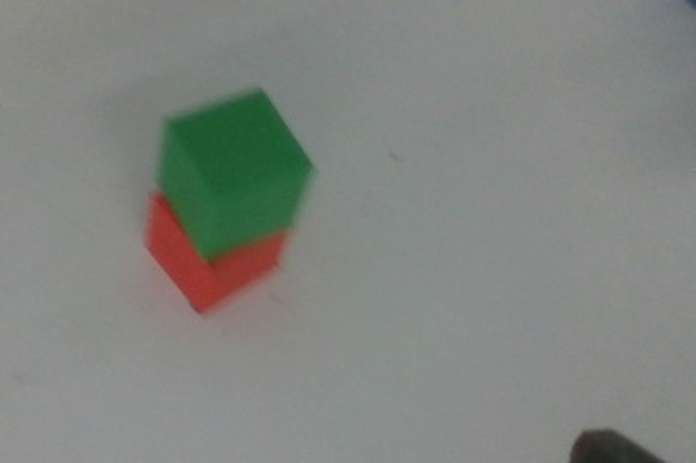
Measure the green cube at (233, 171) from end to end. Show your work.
Actual size: about 6.5 cm
Edges: (208, 108), (261, 237)
Size in the image = sqrt((261 - 208)^2 + (237 - 108)^2) = 139 px
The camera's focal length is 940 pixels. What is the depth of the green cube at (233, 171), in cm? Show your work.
Distance = focal length * actual size / size in the image = 940 * 6.5 / 139 = 44.0 cm
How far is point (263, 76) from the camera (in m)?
0.577
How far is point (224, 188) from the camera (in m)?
0.396
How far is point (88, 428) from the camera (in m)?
0.445
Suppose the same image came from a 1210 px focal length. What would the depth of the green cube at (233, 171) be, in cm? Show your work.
Distance = focal length * actual size / size in the image = 1210 * 6.5 / 139 = 56.6 cm
